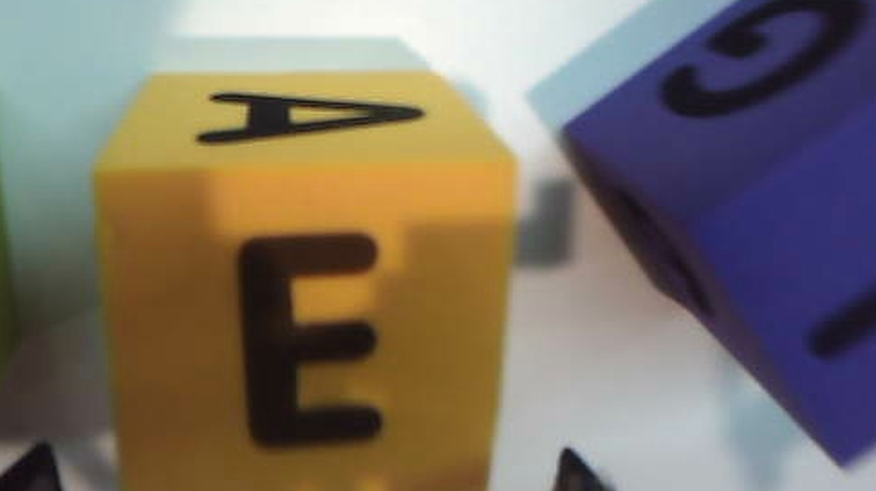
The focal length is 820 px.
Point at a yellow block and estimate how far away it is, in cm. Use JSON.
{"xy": [306, 257], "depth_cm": 9.9}
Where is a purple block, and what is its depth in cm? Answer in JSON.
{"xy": [763, 165], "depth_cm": 10.6}
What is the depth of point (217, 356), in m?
0.102
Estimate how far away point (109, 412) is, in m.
0.158
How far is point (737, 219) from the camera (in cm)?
10.5
